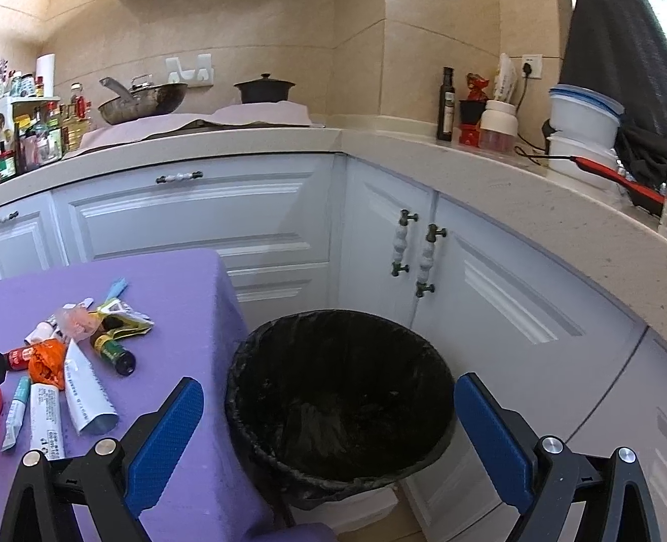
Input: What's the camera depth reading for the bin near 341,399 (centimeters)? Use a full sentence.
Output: Relative to the camera, the bin near 341,399 sits at a depth of 46.5 cm.
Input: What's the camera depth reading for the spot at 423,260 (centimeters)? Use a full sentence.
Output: Relative to the camera, the spot at 423,260 sits at a depth of 43.6 cm.
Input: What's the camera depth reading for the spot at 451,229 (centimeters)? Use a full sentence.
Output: Relative to the camera, the spot at 451,229 sits at a depth of 41.0 cm.
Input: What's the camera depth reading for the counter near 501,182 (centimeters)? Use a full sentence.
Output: Relative to the camera, the counter near 501,182 sits at a depth of 27.1 cm.
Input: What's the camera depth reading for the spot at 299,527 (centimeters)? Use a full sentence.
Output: Relative to the camera, the spot at 299,527 sits at a depth of 28.0 cm.
